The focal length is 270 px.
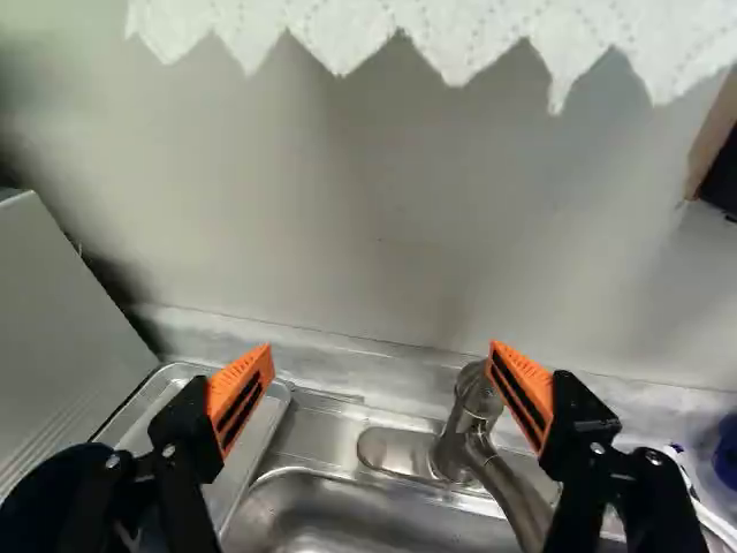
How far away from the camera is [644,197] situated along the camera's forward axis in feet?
0.76

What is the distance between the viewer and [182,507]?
0.09 metres

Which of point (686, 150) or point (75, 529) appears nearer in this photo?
point (75, 529)

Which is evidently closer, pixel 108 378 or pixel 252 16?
pixel 252 16

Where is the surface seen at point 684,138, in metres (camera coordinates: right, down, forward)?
(0.238, -0.116, 0.202)

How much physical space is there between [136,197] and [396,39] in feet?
1.16

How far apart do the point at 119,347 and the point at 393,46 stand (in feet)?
1.62

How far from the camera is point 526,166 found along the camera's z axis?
236 mm

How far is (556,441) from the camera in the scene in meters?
0.11

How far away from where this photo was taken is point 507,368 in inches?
6.08

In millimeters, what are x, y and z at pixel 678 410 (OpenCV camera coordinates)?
(391, 159, 342)

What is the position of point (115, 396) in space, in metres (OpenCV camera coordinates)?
(-0.375, 0.155, 0.386)

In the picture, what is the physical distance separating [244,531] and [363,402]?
208 mm

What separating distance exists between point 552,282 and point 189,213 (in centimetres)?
43.6

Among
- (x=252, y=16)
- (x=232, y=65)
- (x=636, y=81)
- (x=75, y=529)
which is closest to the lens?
(x=75, y=529)

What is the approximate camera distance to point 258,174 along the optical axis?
0.29 m

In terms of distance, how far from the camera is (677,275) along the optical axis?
0.877 ft

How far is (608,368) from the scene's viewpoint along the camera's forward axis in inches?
14.22

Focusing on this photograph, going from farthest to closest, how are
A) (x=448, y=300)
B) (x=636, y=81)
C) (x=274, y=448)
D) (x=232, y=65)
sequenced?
(x=274, y=448) > (x=448, y=300) > (x=232, y=65) > (x=636, y=81)

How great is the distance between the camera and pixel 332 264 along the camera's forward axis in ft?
1.13

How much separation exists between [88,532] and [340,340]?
0.34 metres

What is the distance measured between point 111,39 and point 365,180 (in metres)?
0.26

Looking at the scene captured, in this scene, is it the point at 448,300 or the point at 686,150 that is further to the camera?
the point at 448,300
